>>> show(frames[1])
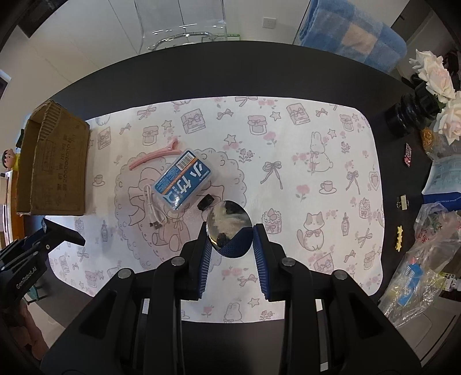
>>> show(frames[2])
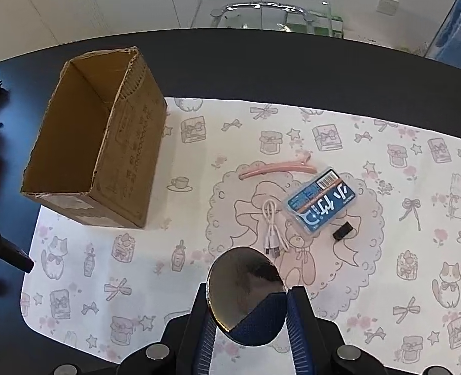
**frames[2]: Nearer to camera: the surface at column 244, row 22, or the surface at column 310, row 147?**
The surface at column 310, row 147, by the look of it.

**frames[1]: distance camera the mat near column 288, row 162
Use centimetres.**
Depth: 27.0 cm.

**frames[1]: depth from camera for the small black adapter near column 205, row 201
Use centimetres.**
I'd estimate 24.3 cm.

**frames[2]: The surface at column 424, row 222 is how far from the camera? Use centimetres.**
Looks like 35.2 cm.

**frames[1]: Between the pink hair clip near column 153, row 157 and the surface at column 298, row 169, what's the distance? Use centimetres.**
The distance is about 23.2 cm.

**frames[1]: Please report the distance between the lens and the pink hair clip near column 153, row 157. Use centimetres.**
26.6 cm or so.

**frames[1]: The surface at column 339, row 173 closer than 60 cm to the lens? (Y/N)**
Y

